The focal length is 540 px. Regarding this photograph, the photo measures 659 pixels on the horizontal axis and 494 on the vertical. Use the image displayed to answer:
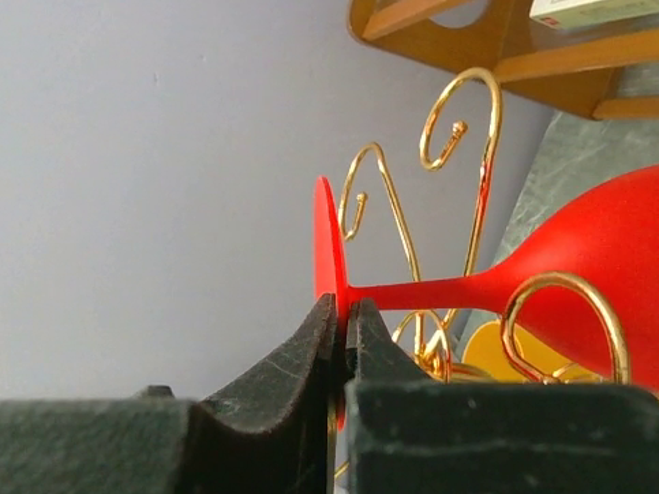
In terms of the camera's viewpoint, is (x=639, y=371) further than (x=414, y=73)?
No

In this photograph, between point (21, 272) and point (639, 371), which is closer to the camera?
point (639, 371)

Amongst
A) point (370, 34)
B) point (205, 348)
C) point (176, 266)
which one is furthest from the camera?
point (205, 348)

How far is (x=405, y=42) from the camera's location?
477 mm

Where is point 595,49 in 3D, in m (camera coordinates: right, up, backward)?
(0.198, 0.147, -0.381)

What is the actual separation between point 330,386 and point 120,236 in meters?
0.589

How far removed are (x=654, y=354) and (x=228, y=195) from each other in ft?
1.747

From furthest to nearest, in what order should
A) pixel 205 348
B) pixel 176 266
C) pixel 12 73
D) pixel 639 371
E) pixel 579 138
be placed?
1. pixel 205 348
2. pixel 176 266
3. pixel 579 138
4. pixel 12 73
5. pixel 639 371

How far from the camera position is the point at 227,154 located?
1.991 ft

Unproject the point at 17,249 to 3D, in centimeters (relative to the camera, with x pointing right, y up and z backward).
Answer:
(-33.9, -0.2, -60.7)

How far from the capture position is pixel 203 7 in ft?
1.777

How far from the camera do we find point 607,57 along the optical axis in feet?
1.205

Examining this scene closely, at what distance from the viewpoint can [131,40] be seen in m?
0.542

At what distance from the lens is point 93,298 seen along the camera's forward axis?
648 millimetres

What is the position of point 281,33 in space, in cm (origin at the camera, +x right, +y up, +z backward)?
(-5.0, 22.5, -56.5)

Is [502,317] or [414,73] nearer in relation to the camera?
[502,317]

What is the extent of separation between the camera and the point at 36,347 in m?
0.660

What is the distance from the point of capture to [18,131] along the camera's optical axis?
0.557 meters

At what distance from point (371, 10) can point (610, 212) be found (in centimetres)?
36.7

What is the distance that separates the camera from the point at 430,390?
34 mm

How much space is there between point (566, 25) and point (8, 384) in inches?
28.16

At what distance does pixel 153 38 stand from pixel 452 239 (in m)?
0.427

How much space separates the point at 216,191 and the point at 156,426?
60.5 cm
